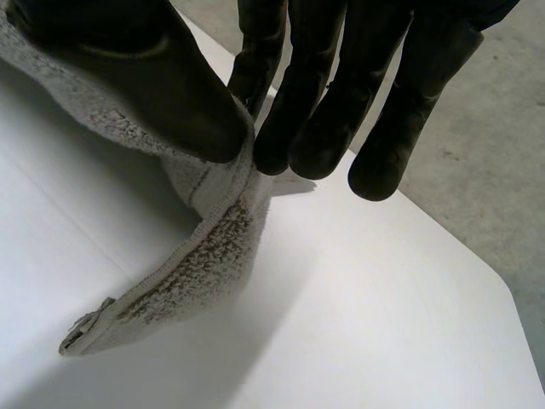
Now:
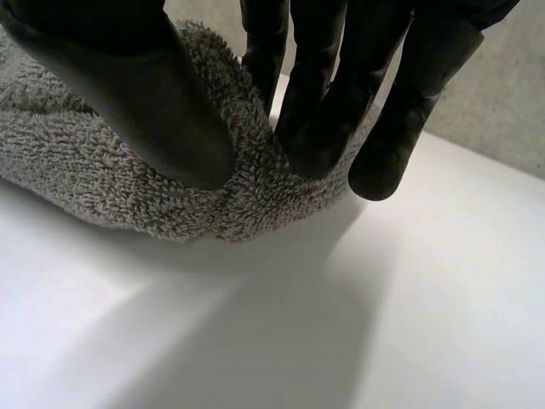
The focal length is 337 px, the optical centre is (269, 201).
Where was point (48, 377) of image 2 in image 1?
out of view
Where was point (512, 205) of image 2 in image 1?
[362, 213]
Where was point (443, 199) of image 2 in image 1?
[303, 197]
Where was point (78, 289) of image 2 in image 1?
out of view
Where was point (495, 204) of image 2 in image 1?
[347, 209]
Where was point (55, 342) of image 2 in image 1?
out of view
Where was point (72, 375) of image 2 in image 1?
out of view
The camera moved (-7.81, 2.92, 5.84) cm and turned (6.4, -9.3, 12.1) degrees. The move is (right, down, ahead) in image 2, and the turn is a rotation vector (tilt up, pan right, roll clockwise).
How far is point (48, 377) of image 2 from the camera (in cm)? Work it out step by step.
In image 1: out of view, so can't triangulate
Depth ≈ 17.8 cm
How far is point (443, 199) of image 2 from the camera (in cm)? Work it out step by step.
In image 1: (303, 197)
Lens distortion: small
Without the rotation = (303, 197) rotated by (-6.4, 9.3, -12.1) degrees = (362, 222)
Disparity in x = 362 - 443 = -81 px
Pixels from centre = 362 - 269 = 93 px
Depth = (focal length × move right - pixels from centre × move ahead) / disparity = (337 × (-7.81) - 93 × 5.84) / (-81) = (-2631.97 - 543.12) / (-81) = -3175.09 / (-81) = 39.2 cm
